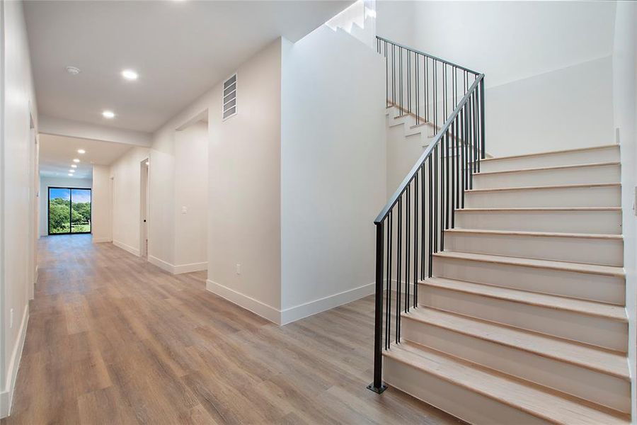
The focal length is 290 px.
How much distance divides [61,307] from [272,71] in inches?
144

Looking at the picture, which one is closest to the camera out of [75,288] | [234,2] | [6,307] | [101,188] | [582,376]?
[582,376]

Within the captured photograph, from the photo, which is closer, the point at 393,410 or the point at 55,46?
the point at 393,410

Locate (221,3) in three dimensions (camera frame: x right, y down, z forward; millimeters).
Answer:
(-798, -1723, 2404)

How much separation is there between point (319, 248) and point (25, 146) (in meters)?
2.96

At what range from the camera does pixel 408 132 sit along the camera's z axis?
4.04 metres

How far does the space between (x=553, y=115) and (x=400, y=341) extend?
12.8ft

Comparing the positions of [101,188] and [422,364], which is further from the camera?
[101,188]

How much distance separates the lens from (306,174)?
10.3 feet

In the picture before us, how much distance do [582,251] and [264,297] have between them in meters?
2.69

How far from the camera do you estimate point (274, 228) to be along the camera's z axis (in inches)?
117

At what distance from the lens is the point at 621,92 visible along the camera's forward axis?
7.20 feet

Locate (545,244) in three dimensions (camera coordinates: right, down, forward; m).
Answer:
(1.59, 0.23, 2.04)

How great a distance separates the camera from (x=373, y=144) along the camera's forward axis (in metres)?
4.05

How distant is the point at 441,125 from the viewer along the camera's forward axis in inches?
196

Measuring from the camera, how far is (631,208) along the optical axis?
1.47m

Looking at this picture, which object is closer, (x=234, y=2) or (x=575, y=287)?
(x=575, y=287)

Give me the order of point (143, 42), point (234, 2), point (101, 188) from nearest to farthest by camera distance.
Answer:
point (234, 2) → point (143, 42) → point (101, 188)

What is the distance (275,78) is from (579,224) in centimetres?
285

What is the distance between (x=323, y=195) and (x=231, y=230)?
124cm

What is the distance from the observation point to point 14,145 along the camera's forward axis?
2035 mm

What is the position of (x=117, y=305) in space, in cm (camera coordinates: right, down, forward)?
(-243, 112, 351)

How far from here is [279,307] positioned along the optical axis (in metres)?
2.91
